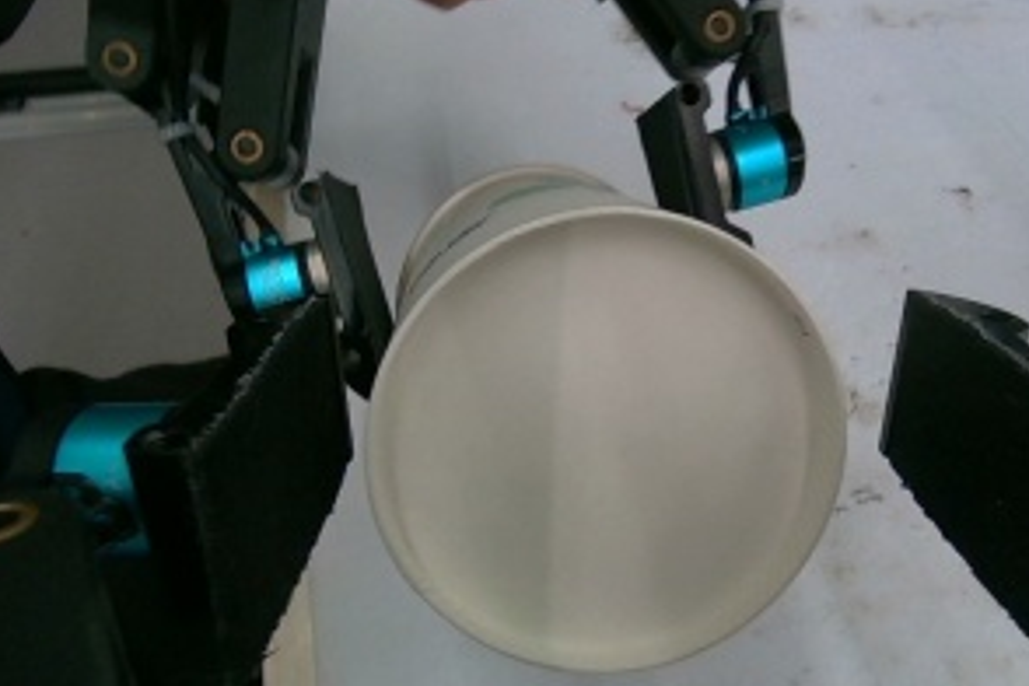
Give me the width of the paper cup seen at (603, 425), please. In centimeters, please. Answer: I'd put it at 5.7 centimeters.
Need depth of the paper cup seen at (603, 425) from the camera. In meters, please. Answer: Its depth is about 0.093 meters.
